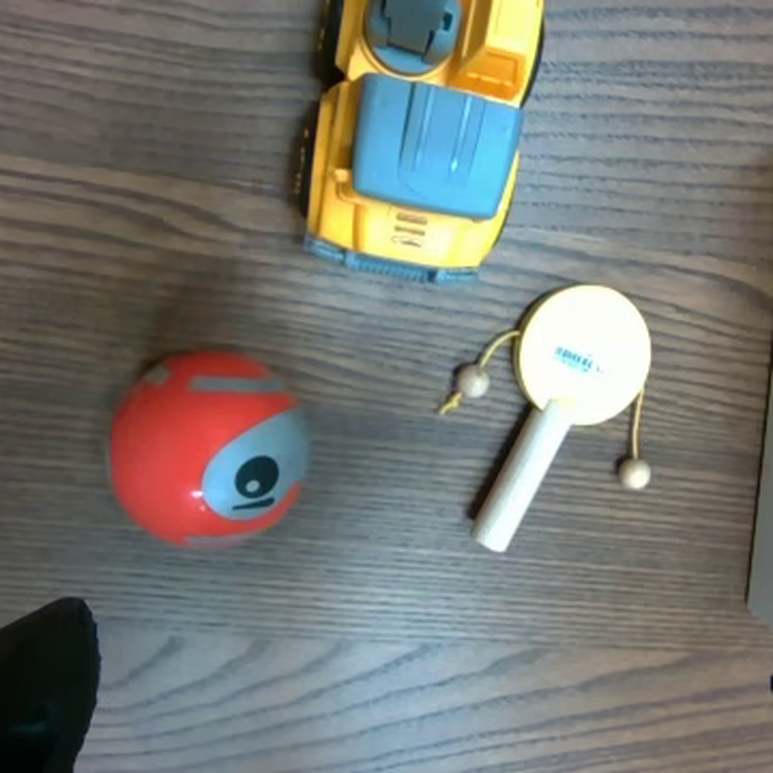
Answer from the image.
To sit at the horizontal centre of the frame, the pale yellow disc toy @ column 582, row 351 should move left.
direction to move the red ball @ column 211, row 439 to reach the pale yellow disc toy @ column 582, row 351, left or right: right
